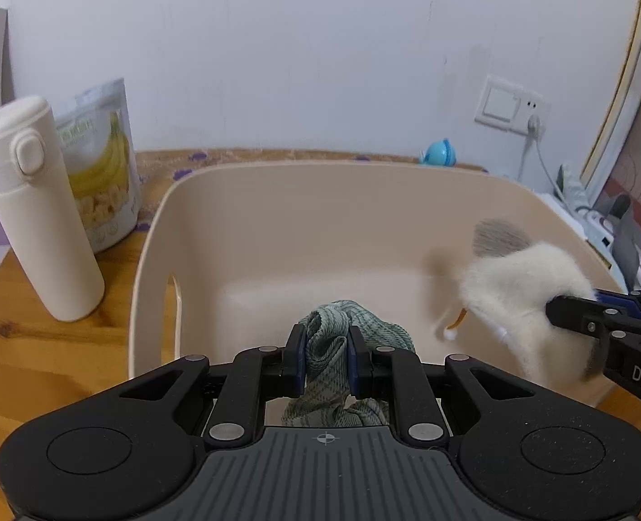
The photo places the green scrunchie at <328, 346> at a depth of 13.7 cm.
The white bottle at <39, 210> sits 16.2 cm from the camera.
The depth of point <79, 386> is 19.5 cm.
The distance between the lens and the beige bin at <283, 210> is 24.3 cm.
Comparing point <237, 27> and point <121, 399>, the more distant object is point <237, 27>.
